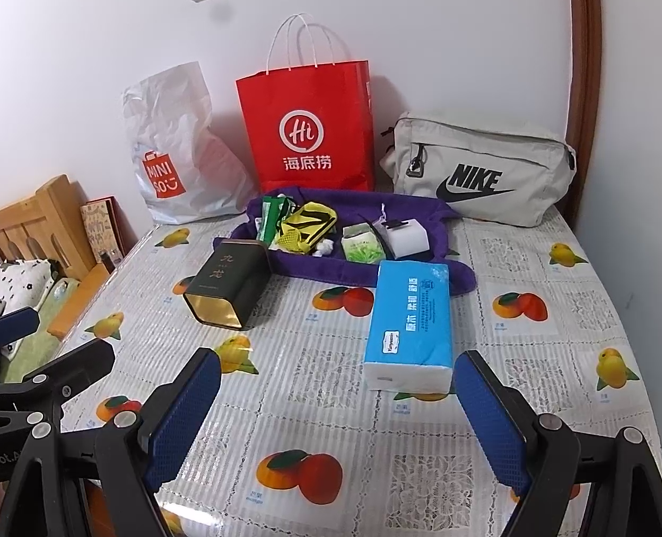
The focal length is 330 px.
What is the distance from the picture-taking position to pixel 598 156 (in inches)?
20.33

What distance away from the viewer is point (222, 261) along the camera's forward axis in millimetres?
440

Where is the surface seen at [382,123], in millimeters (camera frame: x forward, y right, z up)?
(653, 110, 314)

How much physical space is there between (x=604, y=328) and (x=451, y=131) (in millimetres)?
418

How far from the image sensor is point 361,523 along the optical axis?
0.224 m

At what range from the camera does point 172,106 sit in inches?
19.10

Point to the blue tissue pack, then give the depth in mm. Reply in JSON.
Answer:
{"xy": [410, 325], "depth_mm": 324}

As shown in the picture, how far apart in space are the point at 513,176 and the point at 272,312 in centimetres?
46.1

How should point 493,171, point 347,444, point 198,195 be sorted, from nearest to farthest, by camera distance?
point 347,444 → point 493,171 → point 198,195

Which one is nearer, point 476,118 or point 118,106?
point 476,118

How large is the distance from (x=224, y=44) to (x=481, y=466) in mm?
844

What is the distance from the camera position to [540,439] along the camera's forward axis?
0.215 feet

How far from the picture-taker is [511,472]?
0.065m

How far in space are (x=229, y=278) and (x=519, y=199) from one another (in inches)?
19.56

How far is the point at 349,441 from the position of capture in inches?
11.50

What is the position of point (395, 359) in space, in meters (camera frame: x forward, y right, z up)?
(0.299, 0.061, -0.087)

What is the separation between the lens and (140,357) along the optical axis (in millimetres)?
396
